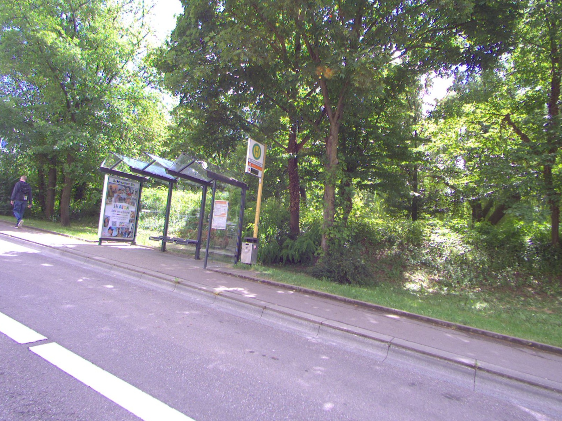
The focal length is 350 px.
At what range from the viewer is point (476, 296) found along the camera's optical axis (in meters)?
9.55

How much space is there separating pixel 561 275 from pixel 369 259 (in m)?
5.48

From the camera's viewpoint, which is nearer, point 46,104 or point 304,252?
point 304,252

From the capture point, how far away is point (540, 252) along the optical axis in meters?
11.6

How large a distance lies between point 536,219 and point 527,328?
10.4 feet

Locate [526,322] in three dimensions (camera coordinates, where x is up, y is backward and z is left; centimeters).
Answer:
(-214, -695, -485)

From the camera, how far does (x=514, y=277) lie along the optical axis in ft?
34.1

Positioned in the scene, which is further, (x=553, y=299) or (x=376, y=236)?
(x=376, y=236)

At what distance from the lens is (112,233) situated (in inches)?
445

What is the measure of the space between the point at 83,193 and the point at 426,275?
22.0 meters

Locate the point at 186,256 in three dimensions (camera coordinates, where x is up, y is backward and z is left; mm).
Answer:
(-1417, -10988, 3035)

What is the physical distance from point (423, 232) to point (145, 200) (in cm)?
1493

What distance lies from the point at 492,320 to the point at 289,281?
13.5 ft

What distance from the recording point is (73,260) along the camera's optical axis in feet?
26.9

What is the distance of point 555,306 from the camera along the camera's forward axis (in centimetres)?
889

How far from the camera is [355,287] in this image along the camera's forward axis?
9304mm

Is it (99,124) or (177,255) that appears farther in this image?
(99,124)

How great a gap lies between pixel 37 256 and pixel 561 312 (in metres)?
12.7

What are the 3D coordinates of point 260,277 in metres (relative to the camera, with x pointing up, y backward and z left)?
(-1.56, -8.28, 0.50)

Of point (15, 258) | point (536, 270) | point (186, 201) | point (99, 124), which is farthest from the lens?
point (186, 201)

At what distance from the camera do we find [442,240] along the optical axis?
12457 mm

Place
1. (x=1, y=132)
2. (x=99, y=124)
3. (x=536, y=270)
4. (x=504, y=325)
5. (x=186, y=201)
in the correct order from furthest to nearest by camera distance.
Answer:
(x=186, y=201) → (x=99, y=124) → (x=1, y=132) → (x=536, y=270) → (x=504, y=325)

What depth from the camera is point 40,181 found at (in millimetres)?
19685
